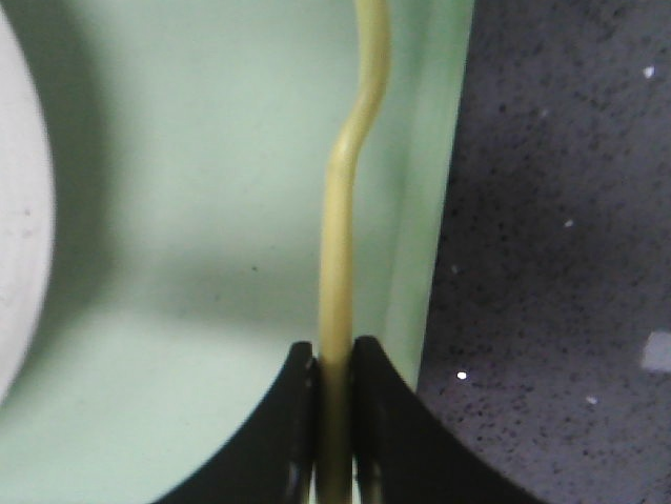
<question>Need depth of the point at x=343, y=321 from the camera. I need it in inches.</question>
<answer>I'd say 4.3 in.</answer>
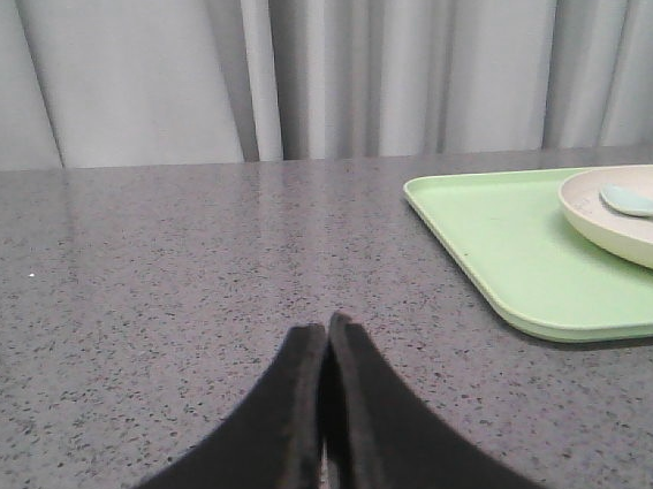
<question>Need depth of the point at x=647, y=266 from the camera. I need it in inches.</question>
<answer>I'd say 13.3 in.</answer>
